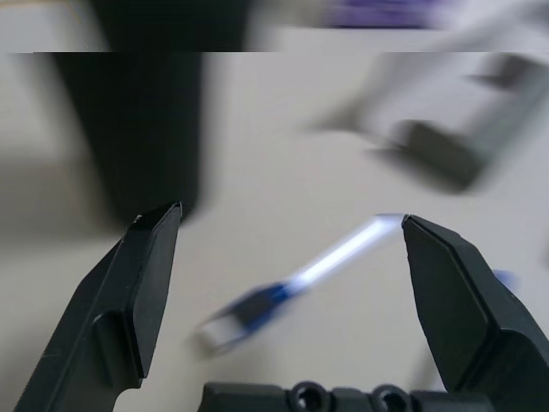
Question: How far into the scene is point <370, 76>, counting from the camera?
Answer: Approximately 358 mm.

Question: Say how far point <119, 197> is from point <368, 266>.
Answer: I get 139 mm.

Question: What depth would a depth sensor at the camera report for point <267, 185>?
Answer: Close to 261 mm.

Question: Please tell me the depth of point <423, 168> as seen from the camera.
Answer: Around 276 mm.

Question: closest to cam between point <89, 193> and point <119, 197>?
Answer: Point <119, 197> is nearer the lens.

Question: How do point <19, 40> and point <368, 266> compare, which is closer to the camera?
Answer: Point <368, 266>.

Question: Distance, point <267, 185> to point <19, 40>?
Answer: That's roughly 326 mm.

